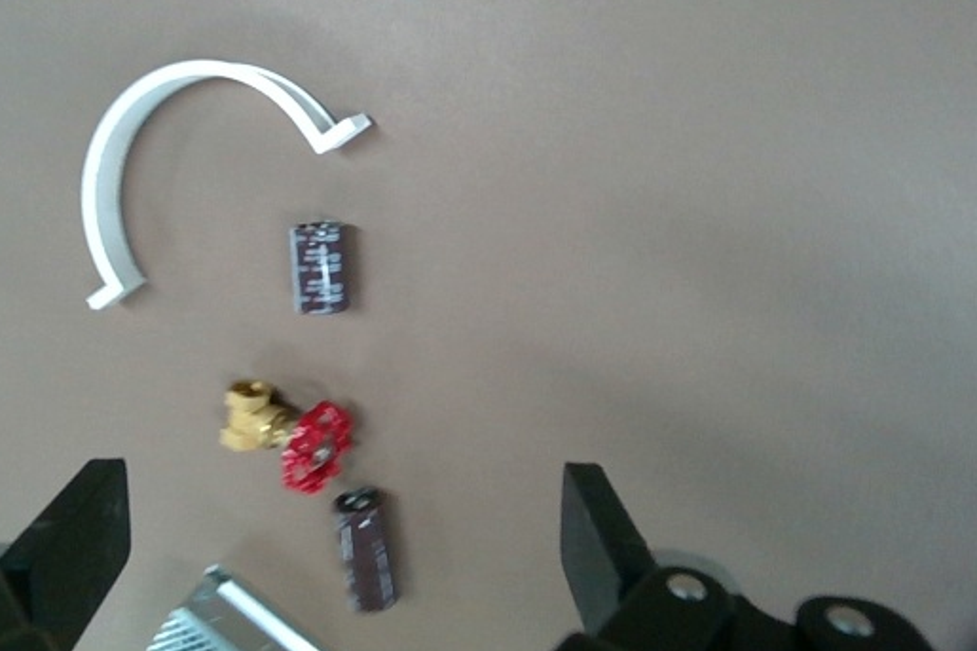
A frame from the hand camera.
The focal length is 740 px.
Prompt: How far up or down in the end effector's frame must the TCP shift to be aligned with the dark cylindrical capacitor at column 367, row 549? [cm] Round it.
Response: Down 14 centimeters.

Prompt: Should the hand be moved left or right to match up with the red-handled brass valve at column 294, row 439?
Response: Left.

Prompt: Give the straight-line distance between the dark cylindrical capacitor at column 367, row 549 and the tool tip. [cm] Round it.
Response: 27 centimeters.

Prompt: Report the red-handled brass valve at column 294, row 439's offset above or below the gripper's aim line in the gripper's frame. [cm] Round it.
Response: Down 7 centimeters.

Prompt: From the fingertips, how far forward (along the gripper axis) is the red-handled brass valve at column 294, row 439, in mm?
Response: 217 millimeters.

